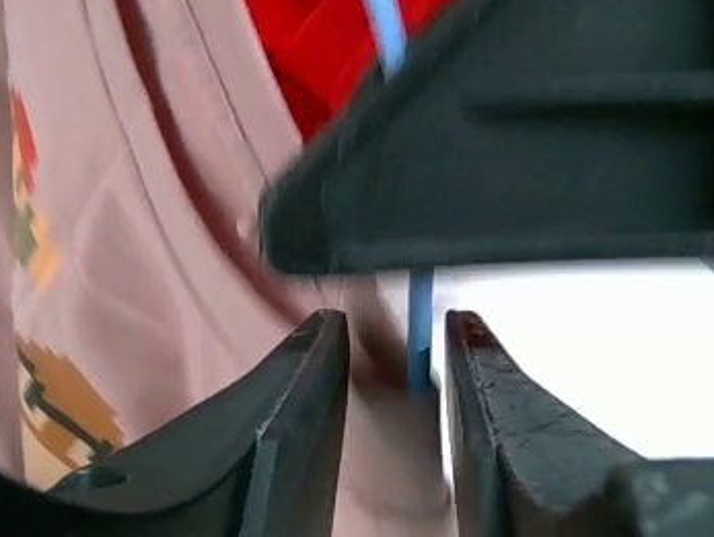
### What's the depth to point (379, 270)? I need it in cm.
11.0 centimetres

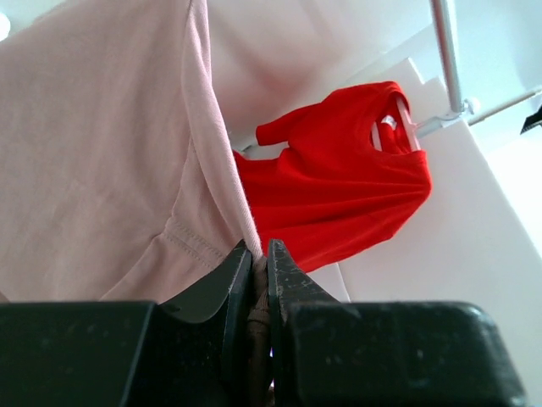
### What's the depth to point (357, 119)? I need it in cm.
64.3 centimetres

